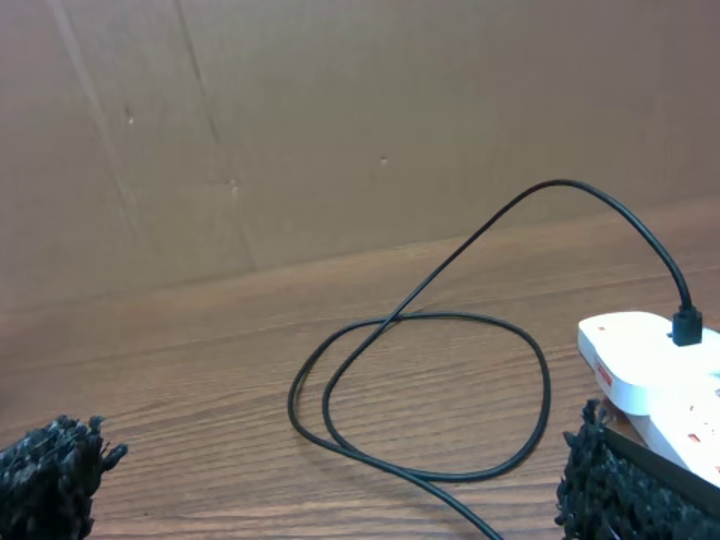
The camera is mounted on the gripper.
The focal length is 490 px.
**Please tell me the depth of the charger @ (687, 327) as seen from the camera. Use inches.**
11.3in

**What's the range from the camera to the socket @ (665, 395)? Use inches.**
11.3in

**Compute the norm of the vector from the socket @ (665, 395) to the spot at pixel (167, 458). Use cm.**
34.1cm

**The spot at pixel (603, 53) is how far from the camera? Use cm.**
54.2cm

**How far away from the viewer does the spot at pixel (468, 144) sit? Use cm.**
58.7cm

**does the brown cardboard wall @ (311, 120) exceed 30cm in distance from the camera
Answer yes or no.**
Yes

